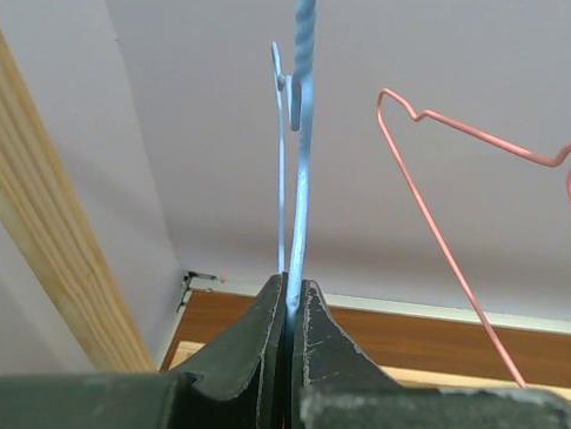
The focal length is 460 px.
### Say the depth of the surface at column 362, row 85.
I'd say 507 millimeters.

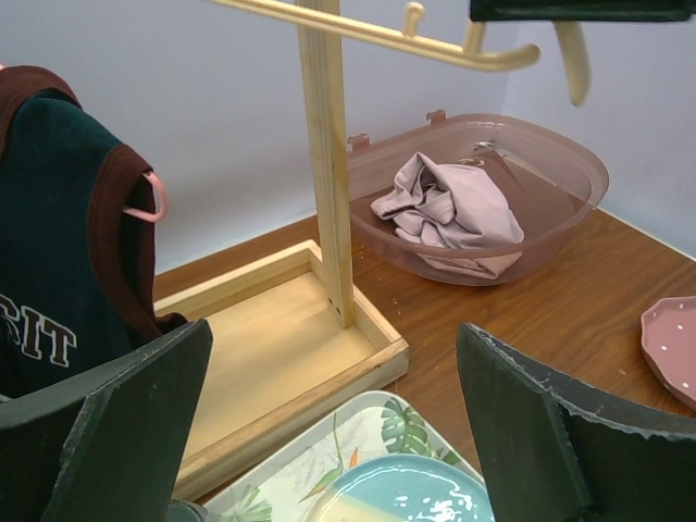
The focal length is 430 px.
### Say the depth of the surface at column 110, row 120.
I'd say 543 millimeters.

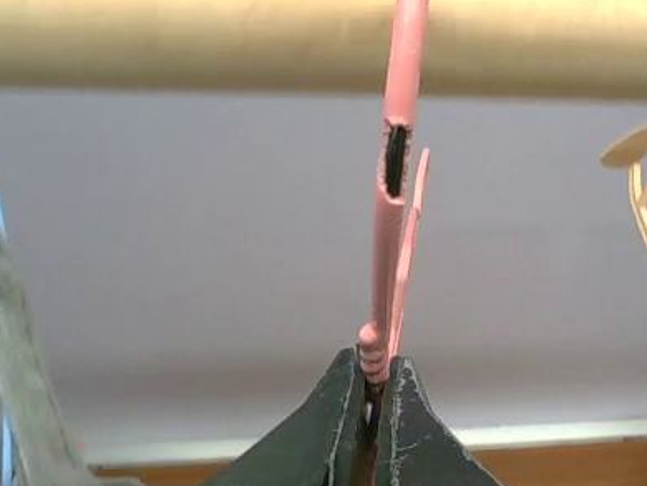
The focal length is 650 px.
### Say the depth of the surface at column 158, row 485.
I'd say 667 millimeters.

